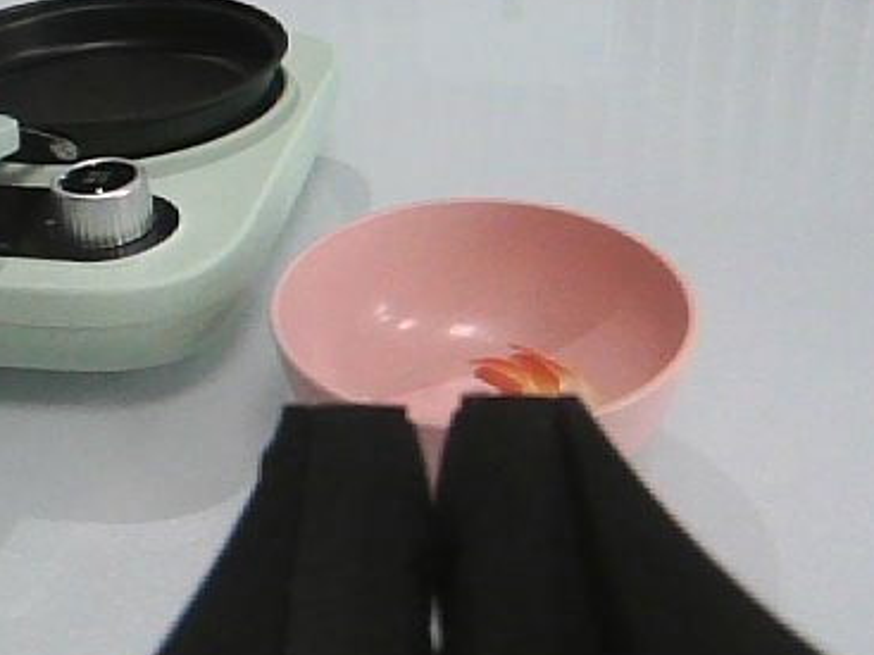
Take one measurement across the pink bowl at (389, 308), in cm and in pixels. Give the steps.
Actual span: about 12.7 cm
Edge pixels: (278, 343), (694, 317)
Span in the image = sqrt((694 - 278)^2 + (343 - 317)^2) = 417 px
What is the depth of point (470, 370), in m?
0.411
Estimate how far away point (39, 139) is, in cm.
45.0
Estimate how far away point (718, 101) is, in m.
0.660
